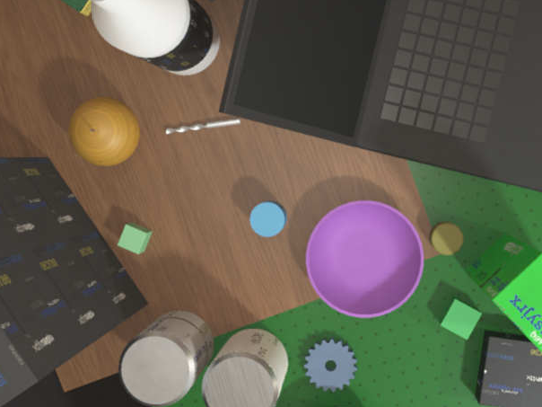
Tell me how far into the scene the bowl at <364, 259> sits, measured from the camera.
A. 60.4 inches
B. 110.4 inches
C. 33.0 inches
D. 202.0 inches
C. 33.0 inches
How far from the camera would you say the cylinder at <268, 218> is?
A. 16.9 inches
B. 32.3 inches
C. 61.8 inches
B. 32.3 inches
Distance of the surface at <482, 210> from the lens?
A. 23.1 inches
B. 32.5 inches
C. 16.4 inches
B. 32.5 inches
What's the distance to the box at <540, 301> from the camera position?
A. 15.2 inches
B. 43.8 inches
C. 74.4 inches
D. 25.8 inches
D. 25.8 inches
Give me the range from the camera to the cube at <135, 238>.
A. 33.2 inches
B. 53.2 inches
A. 33.2 inches
